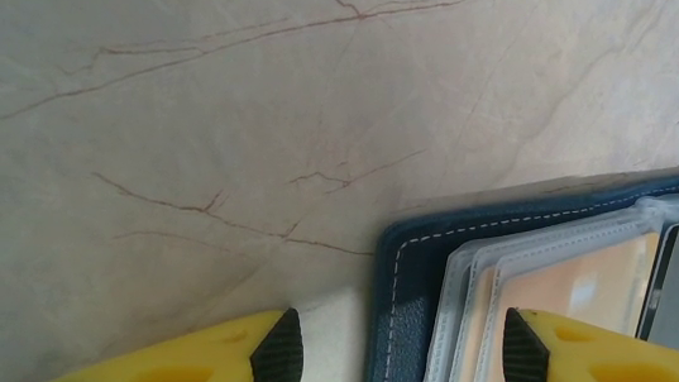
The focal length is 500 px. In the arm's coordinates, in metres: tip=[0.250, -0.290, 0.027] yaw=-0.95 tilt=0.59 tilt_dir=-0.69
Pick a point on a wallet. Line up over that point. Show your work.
Wallet: pixel (414, 249)
Spot straight below the gripper: (388, 322)
Error right in the image ≈ 0.006 m
Error up in the image ≈ 0.014 m
Image right, in the arm's axes = (cos(yaw), sin(yaw)) = (cos(-0.95), sin(-0.95)) = (0.582, -0.813)
Image up, in the arm's axes = (-sin(yaw), cos(yaw)) = (0.813, 0.582)
Move = error right × image right + error up × image up = 0.006 × (0.582, -0.813) + 0.014 × (0.813, 0.582) = (0.015, 0.003) m
Goal = tip + move = (0.250, -0.290) + (0.015, 0.003) = (0.265, -0.287) m
Length of the move = √(0.015² + 0.003²) = 0.015 m
Lined up before moving (within 0.02 m)? 0.015 < 0.02, so yes
